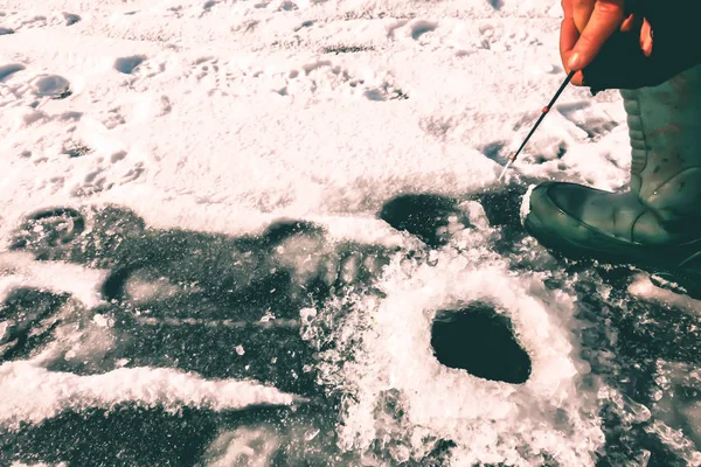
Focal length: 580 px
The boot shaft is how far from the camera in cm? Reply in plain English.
The boot shaft sits about 74.0 centimetres away.
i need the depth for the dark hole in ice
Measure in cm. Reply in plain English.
Looks like 79.1 centimetres.
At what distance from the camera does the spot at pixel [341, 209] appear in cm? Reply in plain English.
Its depth is about 98.1 centimetres.
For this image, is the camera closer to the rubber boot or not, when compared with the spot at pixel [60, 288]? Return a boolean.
True
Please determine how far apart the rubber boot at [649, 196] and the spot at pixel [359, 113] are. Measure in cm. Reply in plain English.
The distance is about 57.3 centimetres.
